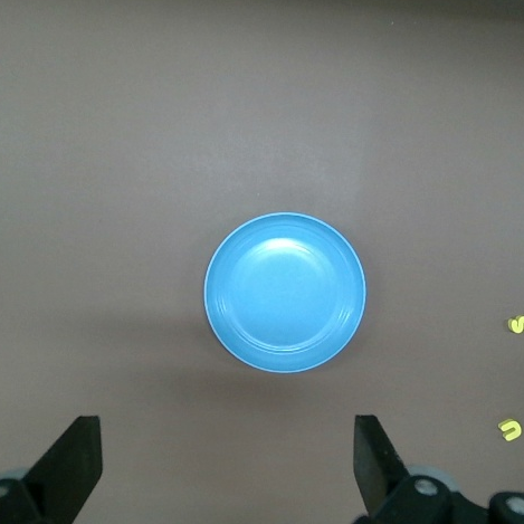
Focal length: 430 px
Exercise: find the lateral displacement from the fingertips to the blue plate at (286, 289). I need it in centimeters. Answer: It comes to 5 centimeters right.
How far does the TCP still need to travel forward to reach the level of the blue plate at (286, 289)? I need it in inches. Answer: Approximately 15 inches.
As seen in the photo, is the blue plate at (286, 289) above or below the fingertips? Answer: The blue plate at (286, 289) appears above the fingertips in the photo.
